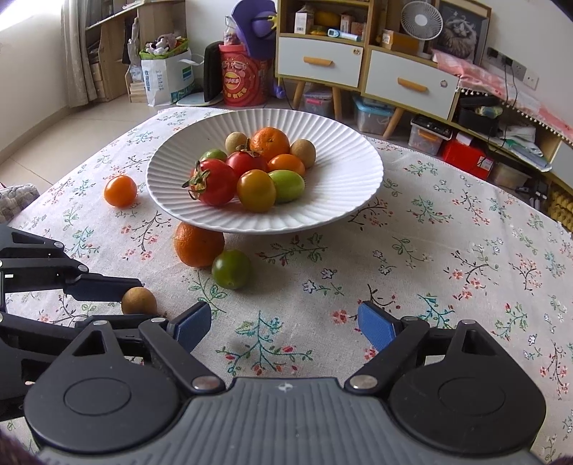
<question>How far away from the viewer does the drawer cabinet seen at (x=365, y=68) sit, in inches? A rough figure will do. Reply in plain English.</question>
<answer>The camera sees the drawer cabinet seen at (x=365, y=68) at a depth of 33 inches.</answer>
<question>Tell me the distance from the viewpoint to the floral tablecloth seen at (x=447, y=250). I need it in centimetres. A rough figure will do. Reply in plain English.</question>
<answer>The floral tablecloth seen at (x=447, y=250) appears at a camera distance of 21 centimetres.</answer>
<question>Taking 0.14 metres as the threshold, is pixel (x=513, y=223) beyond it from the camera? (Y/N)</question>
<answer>Y</answer>
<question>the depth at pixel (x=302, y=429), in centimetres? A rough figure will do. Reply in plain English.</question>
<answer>Pixel (x=302, y=429) has a depth from the camera of 4 centimetres.</answer>
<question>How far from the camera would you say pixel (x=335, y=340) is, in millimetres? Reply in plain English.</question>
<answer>From the viewpoint of this photo, pixel (x=335, y=340) is 158 millimetres away.</answer>
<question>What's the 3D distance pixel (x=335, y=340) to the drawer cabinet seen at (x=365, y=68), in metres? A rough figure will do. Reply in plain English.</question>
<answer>The vector from pixel (x=335, y=340) to the drawer cabinet seen at (x=365, y=68) has a length of 1.06 metres.</answer>
